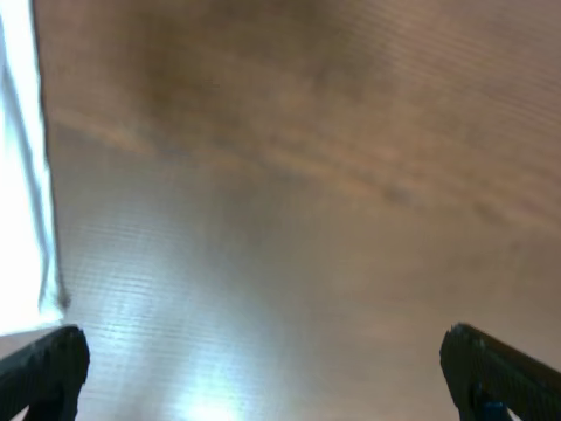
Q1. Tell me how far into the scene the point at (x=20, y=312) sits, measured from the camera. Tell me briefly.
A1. About 221 millimeters.

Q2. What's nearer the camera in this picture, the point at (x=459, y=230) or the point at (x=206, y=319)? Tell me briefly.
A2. The point at (x=206, y=319).

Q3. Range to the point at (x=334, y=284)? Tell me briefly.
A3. 281 millimeters.

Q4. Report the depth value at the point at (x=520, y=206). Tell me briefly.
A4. About 312 millimeters from the camera.

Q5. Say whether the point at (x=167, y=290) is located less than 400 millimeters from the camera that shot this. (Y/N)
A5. Y

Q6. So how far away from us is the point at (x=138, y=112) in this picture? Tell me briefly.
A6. 232 millimeters.

